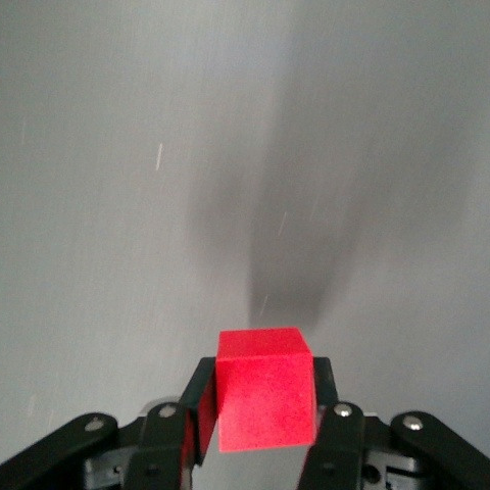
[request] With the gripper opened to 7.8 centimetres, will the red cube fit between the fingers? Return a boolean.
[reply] True
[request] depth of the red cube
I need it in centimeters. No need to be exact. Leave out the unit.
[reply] 13
